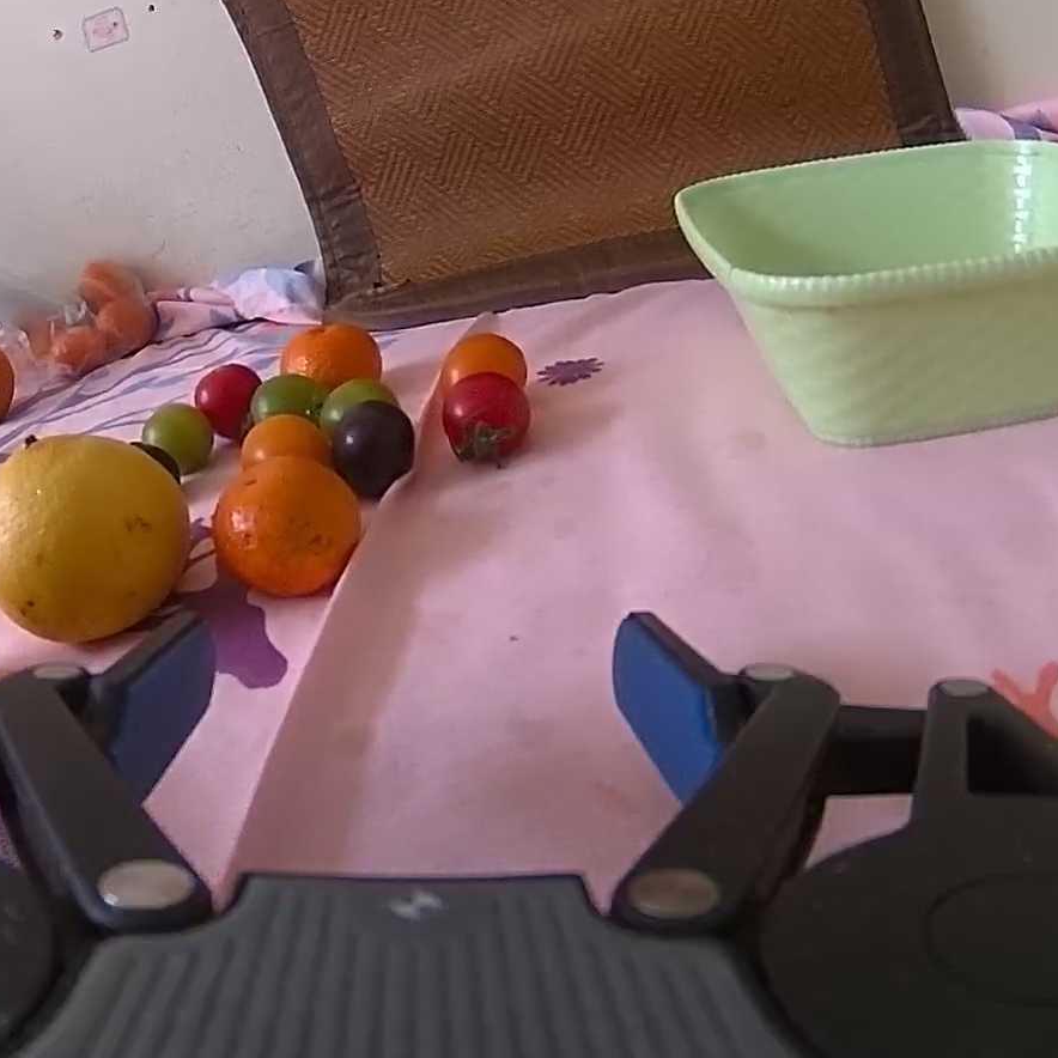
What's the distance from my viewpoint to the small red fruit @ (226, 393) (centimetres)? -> ~35.4 cm
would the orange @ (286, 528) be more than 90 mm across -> no
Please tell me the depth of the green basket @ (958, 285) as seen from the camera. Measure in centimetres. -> ~18.7 cm
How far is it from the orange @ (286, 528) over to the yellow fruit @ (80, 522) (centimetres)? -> ~5.6 cm
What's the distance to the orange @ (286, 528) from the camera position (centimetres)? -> ~23.0 cm
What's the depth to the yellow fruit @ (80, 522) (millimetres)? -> ~228 mm
